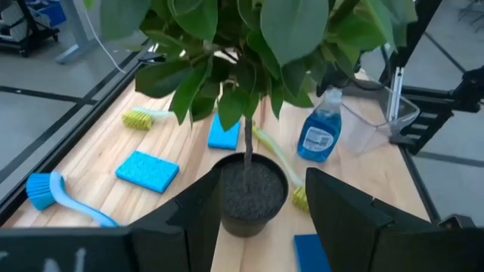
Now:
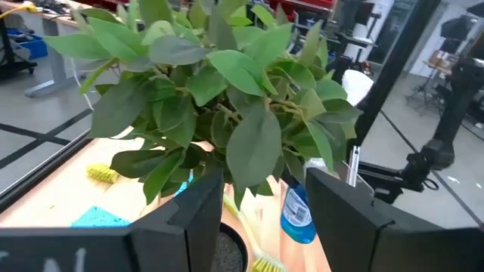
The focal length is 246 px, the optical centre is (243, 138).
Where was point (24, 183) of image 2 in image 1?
[71, 135]
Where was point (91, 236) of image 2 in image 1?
on the gripper
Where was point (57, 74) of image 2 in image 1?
[79, 37]
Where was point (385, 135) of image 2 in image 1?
[430, 58]
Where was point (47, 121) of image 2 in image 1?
[81, 85]
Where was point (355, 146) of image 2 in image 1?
[399, 68]
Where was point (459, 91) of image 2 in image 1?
out of view
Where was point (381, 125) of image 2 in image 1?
[425, 48]
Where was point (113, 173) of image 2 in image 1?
[148, 119]
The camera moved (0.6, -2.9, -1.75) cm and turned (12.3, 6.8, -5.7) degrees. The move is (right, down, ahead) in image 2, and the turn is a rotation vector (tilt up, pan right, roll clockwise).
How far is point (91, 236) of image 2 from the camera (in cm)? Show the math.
Match in image 1: it moves with the camera, so can't triangulate
Depth by eye ≈ 3.4 cm
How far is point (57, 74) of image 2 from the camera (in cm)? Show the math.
Match in image 1: (79, 37)
Lens distortion: small
Corrected for the turn = (79, 37) rotated by (-12.3, -6.8, 5.7) degrees = (56, 72)
Parallax in y = 72 - 74 = -2 px, too small to triangulate
Depth by eye ≈ 249.7 cm
